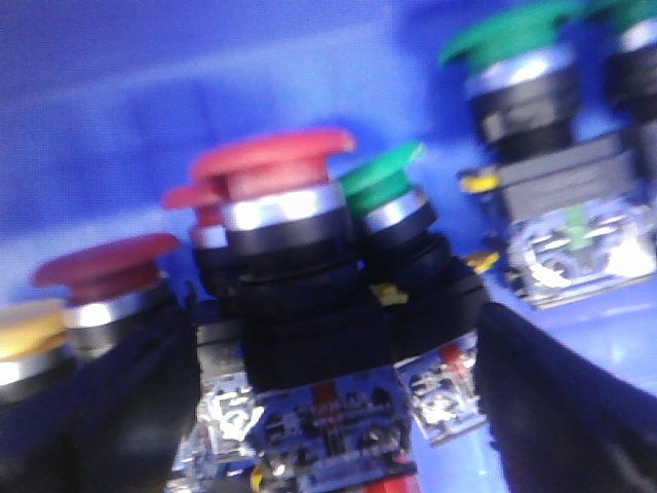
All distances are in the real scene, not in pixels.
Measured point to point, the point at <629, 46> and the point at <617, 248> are 5.4 cm apart.
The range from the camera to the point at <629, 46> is 13.5 cm.
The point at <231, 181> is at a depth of 10.7 cm.
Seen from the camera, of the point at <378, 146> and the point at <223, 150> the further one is the point at <378, 146>.
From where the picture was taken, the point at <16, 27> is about 15.2 cm away.
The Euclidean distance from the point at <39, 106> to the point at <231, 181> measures 9.1 cm.
